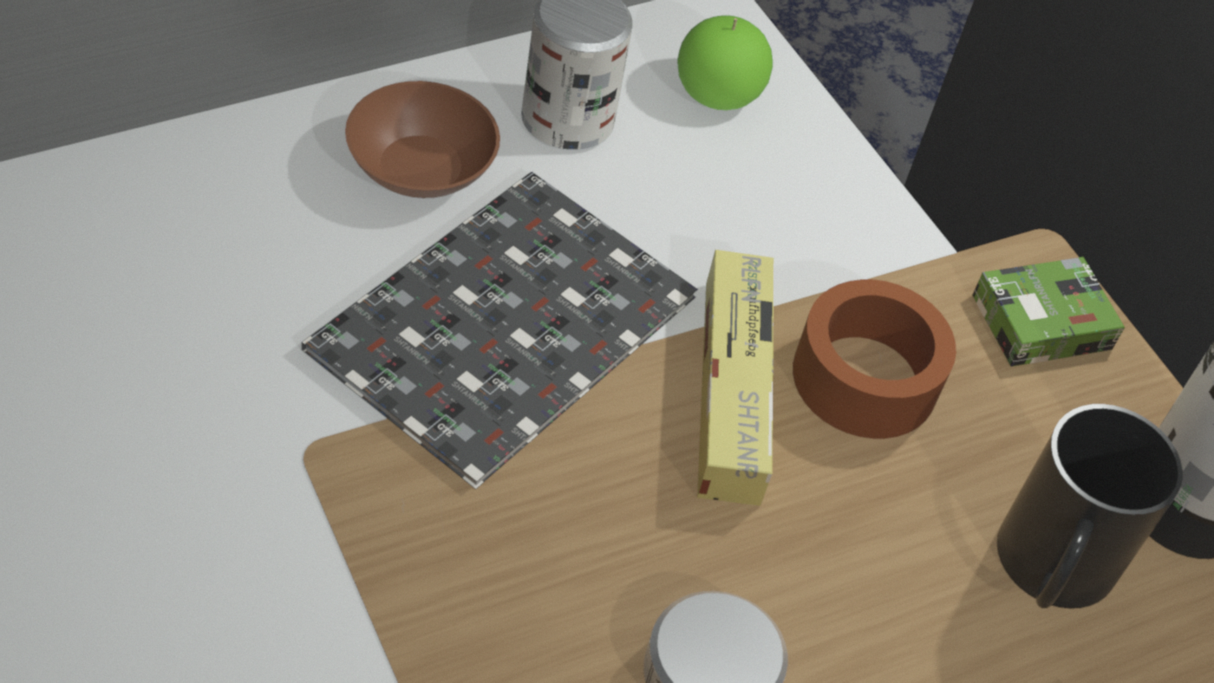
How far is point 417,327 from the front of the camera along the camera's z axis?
3.992ft

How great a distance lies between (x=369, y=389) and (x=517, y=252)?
0.542 feet

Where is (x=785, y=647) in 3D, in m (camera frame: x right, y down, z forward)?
(0.109, 0.187, 1.069)

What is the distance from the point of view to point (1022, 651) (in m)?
1.127

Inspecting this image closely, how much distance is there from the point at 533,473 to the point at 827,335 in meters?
0.226

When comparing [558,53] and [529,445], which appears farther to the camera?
[558,53]

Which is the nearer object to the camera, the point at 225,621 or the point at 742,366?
the point at 225,621

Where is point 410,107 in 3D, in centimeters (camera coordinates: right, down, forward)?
(-15.1, -18.0, 134.1)

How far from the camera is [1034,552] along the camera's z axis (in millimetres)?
1129

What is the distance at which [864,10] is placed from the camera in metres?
2.857

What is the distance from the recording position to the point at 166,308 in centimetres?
121.3

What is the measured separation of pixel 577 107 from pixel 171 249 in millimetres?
318

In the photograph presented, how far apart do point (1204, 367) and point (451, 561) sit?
494 mm

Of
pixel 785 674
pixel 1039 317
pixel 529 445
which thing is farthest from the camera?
pixel 1039 317

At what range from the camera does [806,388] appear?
4.014ft

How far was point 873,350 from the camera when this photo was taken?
1.271 metres

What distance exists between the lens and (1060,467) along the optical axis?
3.544ft
